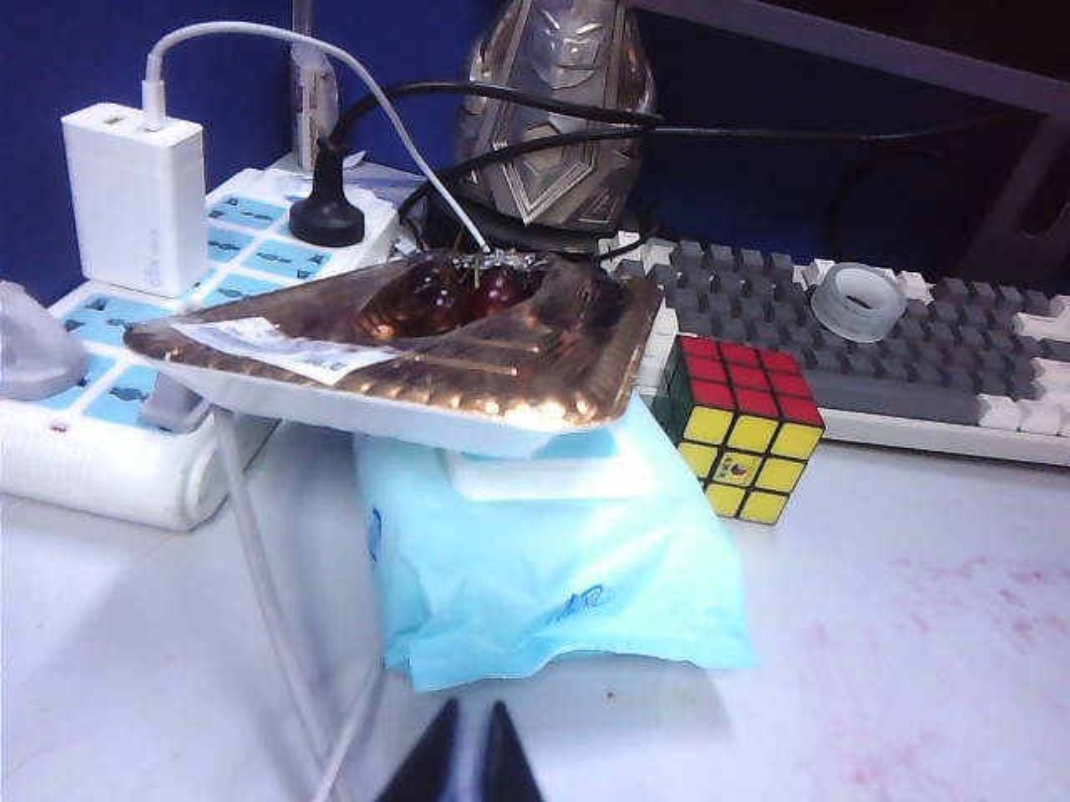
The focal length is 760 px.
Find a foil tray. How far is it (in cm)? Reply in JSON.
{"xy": [418, 343], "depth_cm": 23.7}
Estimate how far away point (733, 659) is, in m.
0.248
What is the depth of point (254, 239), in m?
0.388
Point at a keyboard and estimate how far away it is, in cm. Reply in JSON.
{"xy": [903, 343], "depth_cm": 42.6}
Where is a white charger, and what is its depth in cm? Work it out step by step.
Position in the image: (136, 191)
Edges: (129, 107), (146, 288)
Apparent size = √((146 − 129)² + (288 − 107)²) = 182 px
Real size ≈ 7.4 cm
Depth = focal length × real size ÷ apparent size = 760 × 7.4 ÷ 182 = 30.9 cm
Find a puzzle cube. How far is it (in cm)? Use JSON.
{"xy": [739, 426], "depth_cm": 31.1}
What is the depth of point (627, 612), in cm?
24.0
